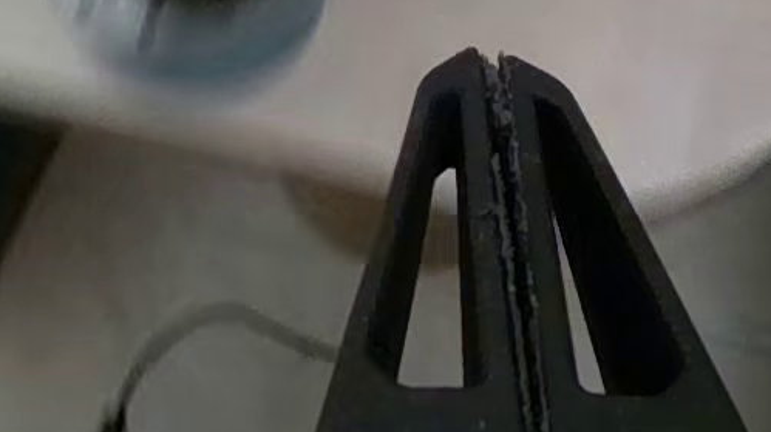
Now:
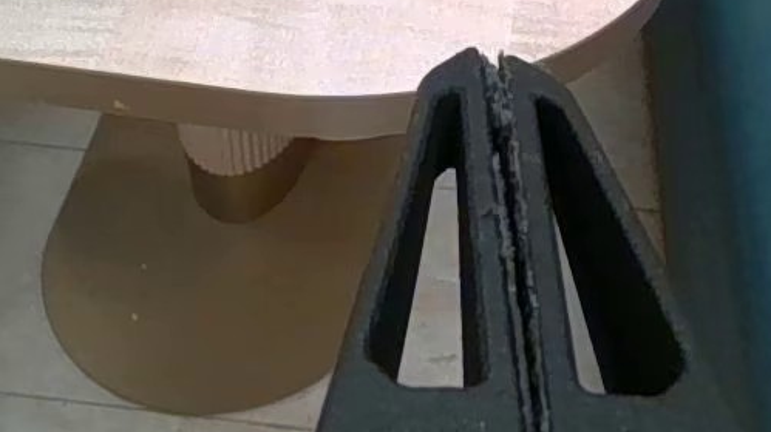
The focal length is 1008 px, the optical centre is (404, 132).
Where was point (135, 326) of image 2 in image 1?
[352, 190]
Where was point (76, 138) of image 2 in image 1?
hidden
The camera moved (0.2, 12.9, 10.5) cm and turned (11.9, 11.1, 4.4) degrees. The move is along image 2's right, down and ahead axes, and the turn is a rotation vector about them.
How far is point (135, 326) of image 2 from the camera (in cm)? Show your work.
Same point in image 1: (352, 190)
Lens distortion: small
With the camera's turn undone = (352, 190) rotated by (-11.9, -11.1, -4.4) degrees = (159, 423)
Shift in y = 423 − 326 = 97 px
Pixels from centre = 423 − 132 = 291 px
Depth = (focal length × move down − pixels from centre × move ahead) / shift = (1008 × 12.9 − 291 × 10.5) / 97 = (13003.2 − 3055.5) / 97 = 9947.7 / 97 = 102.6 cm
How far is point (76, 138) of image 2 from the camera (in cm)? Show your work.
Same point in image 1: hidden, so can't triangulate
Depth by eye ≈ 121.0 cm
